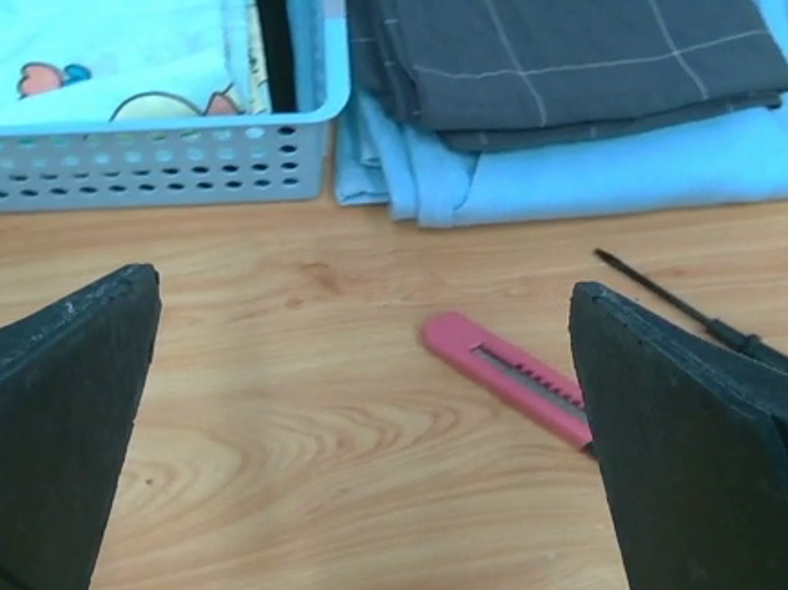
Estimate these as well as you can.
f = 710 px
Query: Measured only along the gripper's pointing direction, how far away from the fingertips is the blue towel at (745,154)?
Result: Approximately 19.2 centimetres.
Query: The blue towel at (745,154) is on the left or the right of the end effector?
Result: The blue towel at (745,154)? right.
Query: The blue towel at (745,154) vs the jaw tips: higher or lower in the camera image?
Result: The blue towel at (745,154) is higher in the camera image.
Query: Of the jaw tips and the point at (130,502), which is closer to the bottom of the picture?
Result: The point at (130,502) is nearer the bottom of the picture than the jaw tips.
